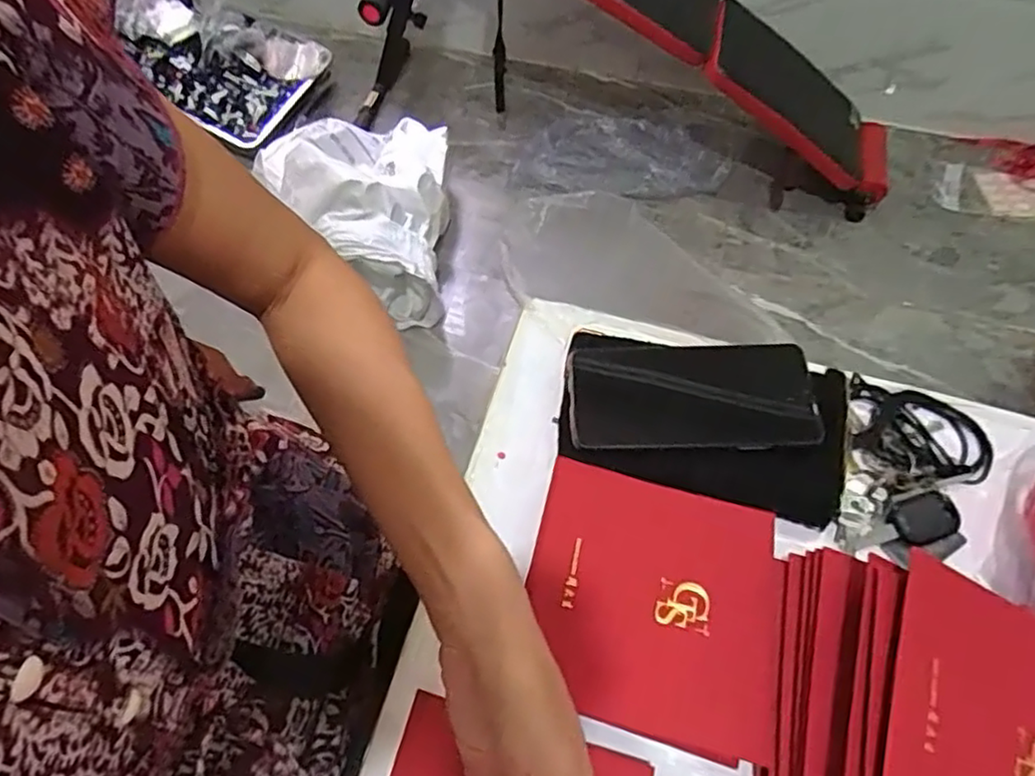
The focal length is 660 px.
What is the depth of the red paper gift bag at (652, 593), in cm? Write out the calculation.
Edges: (559, 458), (768, 764)
Physical span: about 22.2 cm
Span in the image = sqrt((768 - 559)^2 + (764 - 458)^2) = 371 px
Depth = focal length * physical span / span in the image = 660 * 22.2 / 371 = 39.5 cm
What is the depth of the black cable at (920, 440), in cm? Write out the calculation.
Edges: (853, 431), (991, 467)
Physical span: about 10.2 cm
Span in the image = sqrt((991 - 853)^2 + (467 - 431)^2) = 143 px
Depth = focal length * physical span / span in the image = 660 * 10.2 / 143 = 47.1 cm
